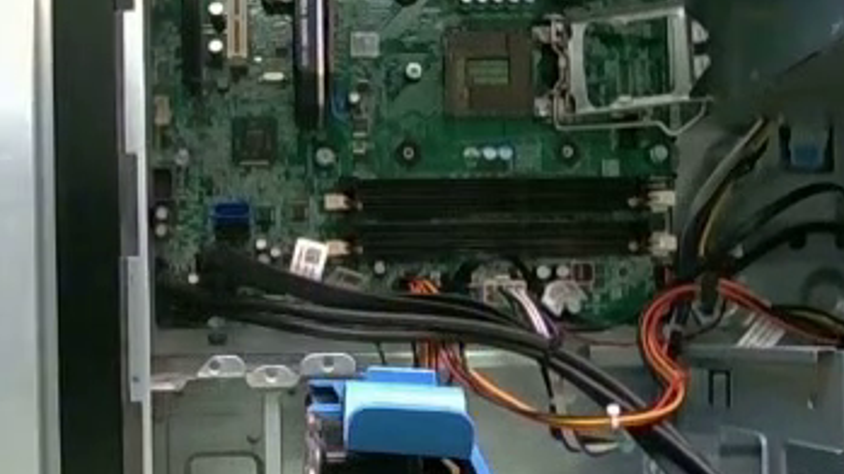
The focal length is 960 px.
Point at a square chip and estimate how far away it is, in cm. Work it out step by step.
Location: (487, 66)
Edge pixels: (446, 74), (533, 74)
Apparent size = 533 - 446 = 87 px
Real size ~ 4.1 cm
Depth = focal length * real size / apparent size = 960 * 4.1 / 87 = 45.2 cm
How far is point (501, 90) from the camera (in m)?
0.44
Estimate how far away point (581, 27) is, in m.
0.44
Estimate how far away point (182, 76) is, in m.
0.44
